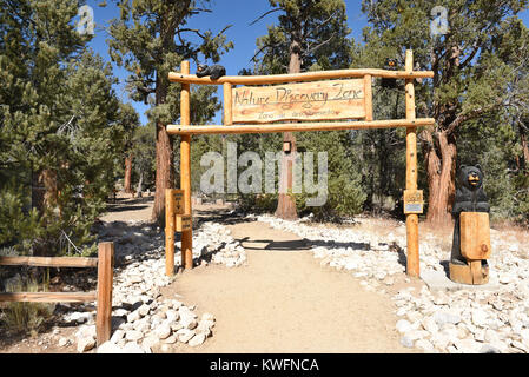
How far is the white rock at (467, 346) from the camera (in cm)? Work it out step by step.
Edges: (454, 345), (483, 345)
Real span ≈ 33.8 cm
Span in pixels = 483 − 454 = 29 px
Focal length ≈ 320 px
Distance from the camera = focal length × real span ÷ span in pixels = 320 × 33.8 ÷ 29 = 373.0 cm
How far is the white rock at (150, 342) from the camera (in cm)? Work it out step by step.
Edges: (141, 343), (160, 343)
Real span ≈ 22.7 cm
Span in pixels = 160 − 141 = 19 px
Distance from the camera = focal length × real span ÷ span in pixels = 320 × 22.7 ÷ 19 = 382.3 cm
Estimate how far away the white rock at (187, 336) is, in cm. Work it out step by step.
Edges: (177, 333), (195, 333)
Real span ≈ 23.0 cm
Span in pixels = 195 − 177 = 18 px
Distance from the camera = focal length × real span ÷ span in pixels = 320 × 23.0 ÷ 18 = 408.9 cm
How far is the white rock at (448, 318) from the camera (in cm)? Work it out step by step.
Edges: (433, 319), (460, 317)
Real span ≈ 37.0 cm
Span in pixels = √((460 − 433)² + (319 − 317)²) = 27 px
Distance from the camera = focal length × real span ÷ span in pixels = 320 × 37.0 ÷ 27 = 438.5 cm
